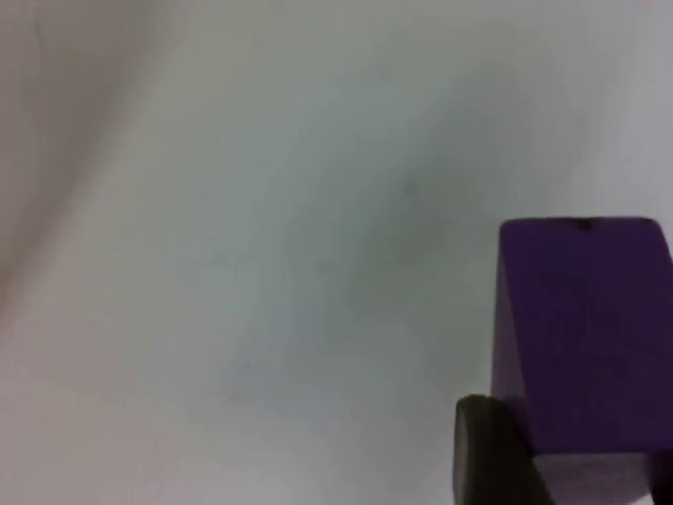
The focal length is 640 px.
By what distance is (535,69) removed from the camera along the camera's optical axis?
35.7cm

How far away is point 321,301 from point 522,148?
137 mm

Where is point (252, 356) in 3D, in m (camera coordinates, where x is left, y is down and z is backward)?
(0.040, 0.041, -0.310)

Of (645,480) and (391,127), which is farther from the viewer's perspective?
(391,127)

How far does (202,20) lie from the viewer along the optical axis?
35.0 centimetres

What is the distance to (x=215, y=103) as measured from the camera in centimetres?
33.9

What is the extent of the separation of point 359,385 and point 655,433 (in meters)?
0.209

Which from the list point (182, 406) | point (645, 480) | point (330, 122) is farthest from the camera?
point (330, 122)

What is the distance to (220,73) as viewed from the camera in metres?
0.343

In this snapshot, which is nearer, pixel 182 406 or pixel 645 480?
pixel 645 480

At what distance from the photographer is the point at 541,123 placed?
350mm

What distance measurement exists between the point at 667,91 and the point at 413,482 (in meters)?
0.255

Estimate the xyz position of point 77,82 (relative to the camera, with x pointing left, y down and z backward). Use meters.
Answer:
(0.134, -0.098, -0.336)

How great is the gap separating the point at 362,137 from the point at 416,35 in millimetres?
68

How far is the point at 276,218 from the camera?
32.7cm

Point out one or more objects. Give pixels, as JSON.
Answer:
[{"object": "purple triangular block", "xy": [584, 337]}]

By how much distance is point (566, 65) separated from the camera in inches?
14.14

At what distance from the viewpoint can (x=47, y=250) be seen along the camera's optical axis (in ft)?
1.034
